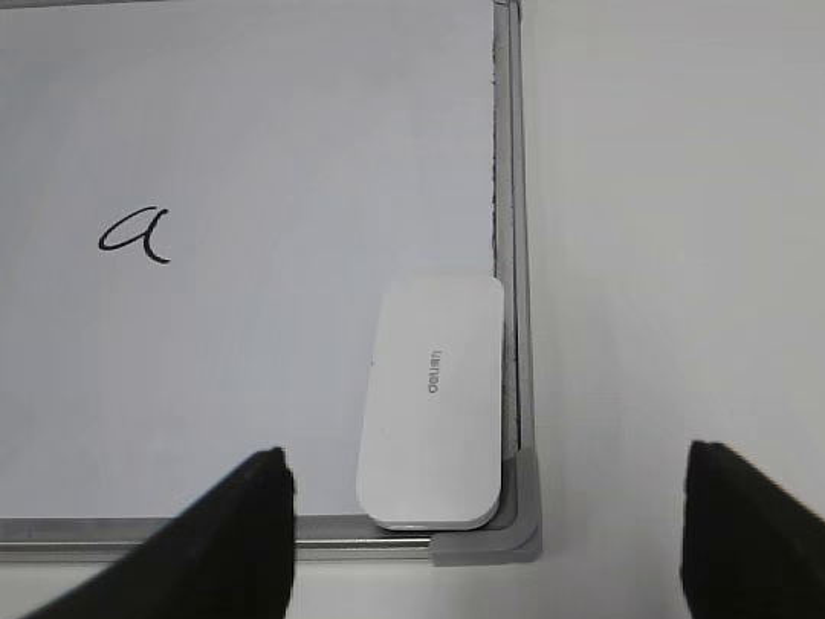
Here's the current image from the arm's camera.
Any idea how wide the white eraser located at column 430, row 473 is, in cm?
6.4
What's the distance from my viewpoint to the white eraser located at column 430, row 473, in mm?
333
